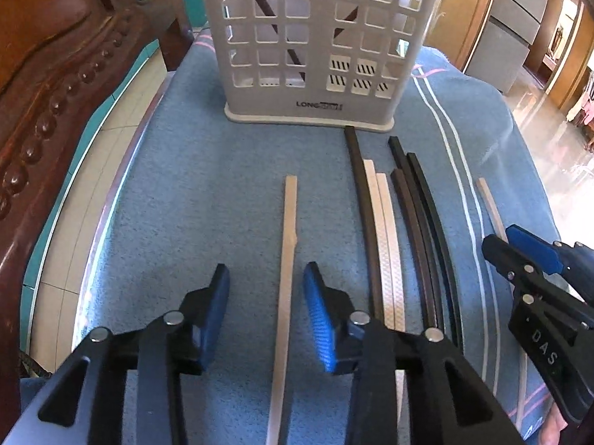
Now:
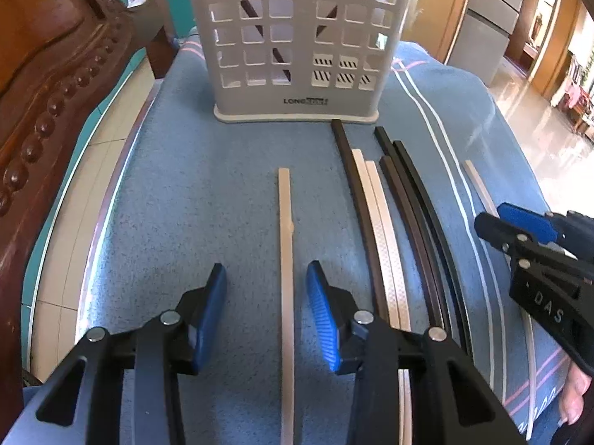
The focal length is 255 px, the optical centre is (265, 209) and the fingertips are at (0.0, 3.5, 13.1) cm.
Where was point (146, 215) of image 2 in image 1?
[147, 218]
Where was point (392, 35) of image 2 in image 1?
[414, 43]
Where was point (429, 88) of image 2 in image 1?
[448, 98]
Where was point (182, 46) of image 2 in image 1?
[196, 39]
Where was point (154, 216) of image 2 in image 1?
[154, 219]
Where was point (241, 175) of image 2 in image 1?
[247, 180]
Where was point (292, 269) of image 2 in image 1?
[292, 280]
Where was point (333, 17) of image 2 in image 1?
[352, 20]
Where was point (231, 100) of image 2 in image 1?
[242, 100]
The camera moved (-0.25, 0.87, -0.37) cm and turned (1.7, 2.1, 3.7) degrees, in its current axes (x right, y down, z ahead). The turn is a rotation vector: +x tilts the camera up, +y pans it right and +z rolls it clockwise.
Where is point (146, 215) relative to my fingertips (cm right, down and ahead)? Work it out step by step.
Match in image 1: (147, 218)
Lens distortion: small
With the camera's turn undone = (147, 218) rotated by (-1.7, -2.1, -3.7) degrees = (136, 234)
Parallax in y = 234 - 215 = 19 px
Pixels from centre = 234 - 209 = 25 px
Depth = (focal length × move down - pixels from centre × move ahead) / parallax = (255 × 0.87 - 25 × (-0.37)) / 19 = (221.85 - (-9.25)) / 19 = 231.1 / 19 = 12.2 cm
Right of the camera ≈ -6.1 cm
Down from the camera ≈ 0.3 cm
From the fingertips = (right, down, depth) - fingertips = (-6.1, 0.3, 12.2) - (0.0, 3.5, 13.1) = (-6.1, -3.2, -0.9) cm
Between the fingers? no
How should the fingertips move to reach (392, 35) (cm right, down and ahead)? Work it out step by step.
Match in image 1: (414, 43)
Lens distortion: noticeable, but triangulation still works here
With the camera's turn undone = (414, 43) rotated by (-1.7, -2.1, -3.7) degrees = (389, 48)
Parallax in y = 48 - 35 = 13 px
Pixels from centre = 48 - 209 = -161 px
Depth = (focal length × move down - pixels from centre × move ahead) / parallax = (255 × 0.87 - (-161) × (-0.37)) / 13 = (221.85 - 59.57) / 13 = 162.28 / 13 = 12.5 cm
Right of the camera ≈ 8.5 cm
Down from the camera ≈ -11.6 cm
From the fingertips = (right, down, depth) - fingertips = (8.5, -11.6, 12.5) - (0.0, 3.5, 13.1) = (8.5, -15.1, -0.6) cm
Between the fingers? no
